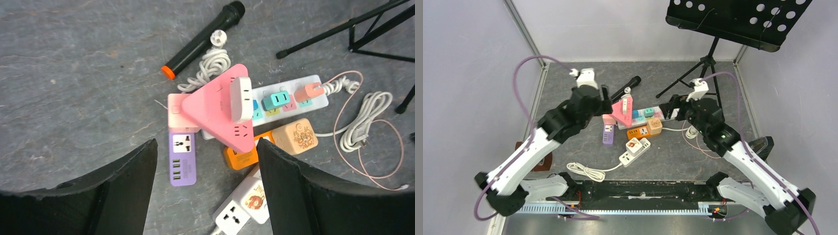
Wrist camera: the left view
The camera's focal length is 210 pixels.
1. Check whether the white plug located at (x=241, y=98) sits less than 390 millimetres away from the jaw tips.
yes
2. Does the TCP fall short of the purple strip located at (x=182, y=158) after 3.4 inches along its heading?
yes
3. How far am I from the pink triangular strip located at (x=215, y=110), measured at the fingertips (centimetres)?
roughly 19.2 centimetres
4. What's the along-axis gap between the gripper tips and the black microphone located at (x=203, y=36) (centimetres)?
roughly 34.0 centimetres
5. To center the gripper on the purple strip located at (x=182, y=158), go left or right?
left
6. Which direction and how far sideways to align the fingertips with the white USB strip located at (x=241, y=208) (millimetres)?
right: 55 millimetres
